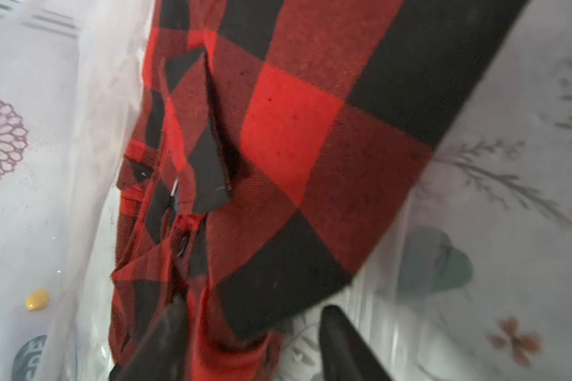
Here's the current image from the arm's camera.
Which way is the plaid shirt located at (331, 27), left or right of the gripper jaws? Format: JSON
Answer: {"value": "right"}
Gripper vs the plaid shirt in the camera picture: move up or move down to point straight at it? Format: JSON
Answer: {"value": "up"}
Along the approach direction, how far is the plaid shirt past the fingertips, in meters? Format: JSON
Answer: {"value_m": 0.026}
